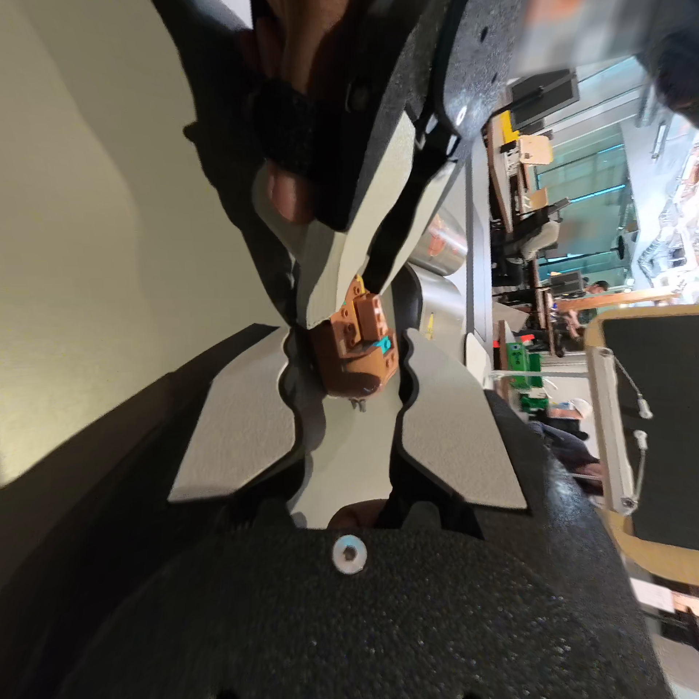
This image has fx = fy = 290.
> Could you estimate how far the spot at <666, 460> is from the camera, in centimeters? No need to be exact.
About 36 cm
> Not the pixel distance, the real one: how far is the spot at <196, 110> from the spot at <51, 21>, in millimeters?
About 42 mm
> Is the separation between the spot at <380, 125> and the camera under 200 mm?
Yes
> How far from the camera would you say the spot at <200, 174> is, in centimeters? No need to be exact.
About 12 cm
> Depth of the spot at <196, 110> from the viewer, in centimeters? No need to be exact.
About 12 cm
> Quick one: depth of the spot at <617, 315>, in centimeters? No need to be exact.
About 43 cm
